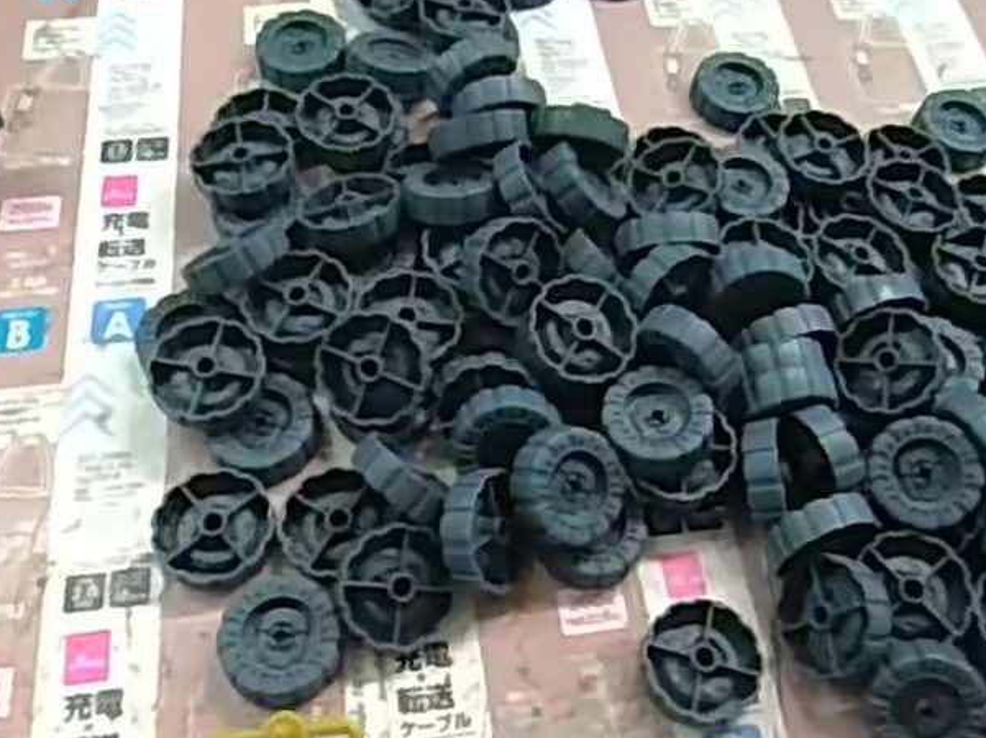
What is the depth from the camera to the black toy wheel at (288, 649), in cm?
36.6
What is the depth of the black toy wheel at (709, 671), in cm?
37.7
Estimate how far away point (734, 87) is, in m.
0.51
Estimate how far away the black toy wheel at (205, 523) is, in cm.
38.2
